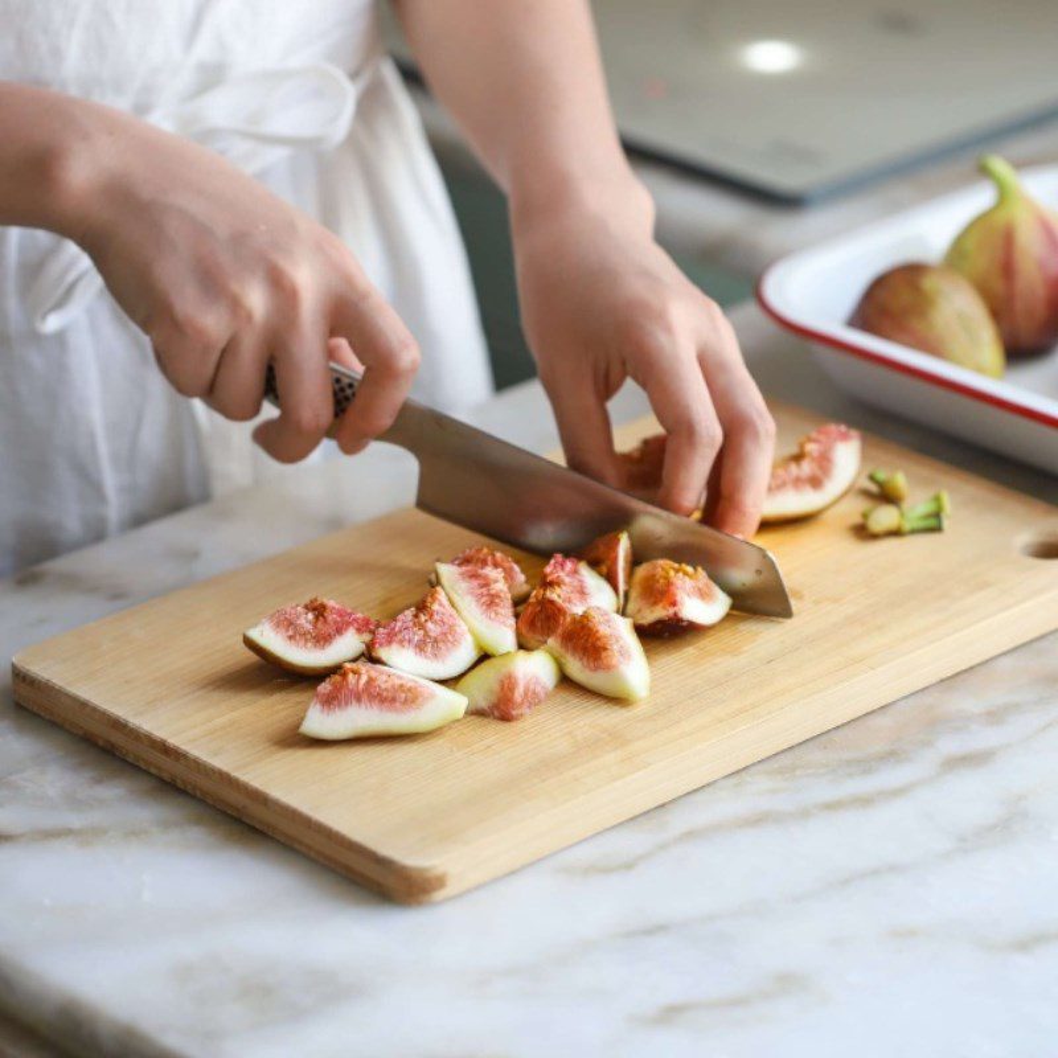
How far away does the whole fig @ (933, 316) sit from the point where this was shot? (in millimeters) A rough figure will do. Answer: About 1315 mm.
Please determine how far apart the cut fig @ (378, 704) and the chef knife @ (554, 503) are. (in millimeters) A rough figure will do. Answer: They're about 160 mm apart.
Please compare the surface at (316, 794) and the surface at (203, 50) and say which is nearer to the camera. Answer: I'd say the surface at (316, 794).
Is the surface at (138, 647) further away from the camera than the surface at (230, 7)? Write 1 for yes and 0 for no. Answer: 0
what is distance of the chef knife to the camera
(in millimeters) A rough figure will do. Answer: 1175 mm, roughly.
Camera distance of the cut fig @ (378, 704)? (in millimeters) A rough figure will do. Answer: It's roughly 1050 mm from the lens.
